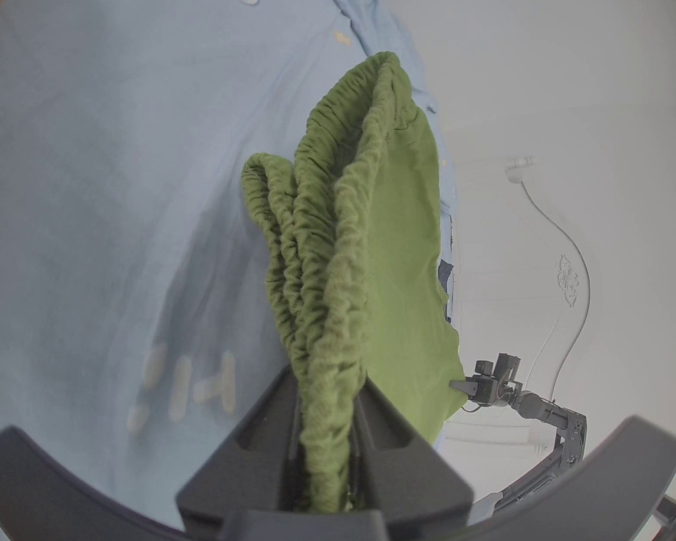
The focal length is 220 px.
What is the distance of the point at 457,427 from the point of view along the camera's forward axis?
80.2cm

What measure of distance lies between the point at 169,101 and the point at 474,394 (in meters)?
0.588

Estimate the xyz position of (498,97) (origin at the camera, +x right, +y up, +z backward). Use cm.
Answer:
(114.6, 115.6, -109.1)

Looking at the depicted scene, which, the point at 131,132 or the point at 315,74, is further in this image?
the point at 315,74

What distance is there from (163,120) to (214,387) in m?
0.114

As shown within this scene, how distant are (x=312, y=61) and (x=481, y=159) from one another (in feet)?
4.859

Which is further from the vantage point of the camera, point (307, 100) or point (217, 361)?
point (307, 100)

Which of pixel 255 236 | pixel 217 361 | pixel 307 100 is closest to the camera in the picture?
pixel 217 361

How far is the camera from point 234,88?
0.296ft

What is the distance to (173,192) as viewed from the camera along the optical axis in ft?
0.230

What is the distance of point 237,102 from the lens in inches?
3.65

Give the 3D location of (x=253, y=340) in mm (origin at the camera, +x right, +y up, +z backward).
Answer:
(-40, -34, -103)

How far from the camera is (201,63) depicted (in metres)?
0.071

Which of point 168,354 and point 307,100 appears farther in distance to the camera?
point 307,100

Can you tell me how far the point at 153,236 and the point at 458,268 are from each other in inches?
46.69

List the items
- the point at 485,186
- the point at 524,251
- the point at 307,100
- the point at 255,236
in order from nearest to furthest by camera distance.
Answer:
1. the point at 255,236
2. the point at 307,100
3. the point at 524,251
4. the point at 485,186

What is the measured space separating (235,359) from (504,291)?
1.139 m

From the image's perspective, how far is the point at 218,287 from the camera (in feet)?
0.290

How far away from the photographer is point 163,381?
2.56 inches

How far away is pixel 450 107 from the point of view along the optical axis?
1.272 meters

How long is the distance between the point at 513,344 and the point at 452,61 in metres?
1.594

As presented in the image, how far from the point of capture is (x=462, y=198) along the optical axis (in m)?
1.148

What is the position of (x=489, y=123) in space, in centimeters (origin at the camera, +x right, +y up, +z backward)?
(115.1, 105.3, -127.8)
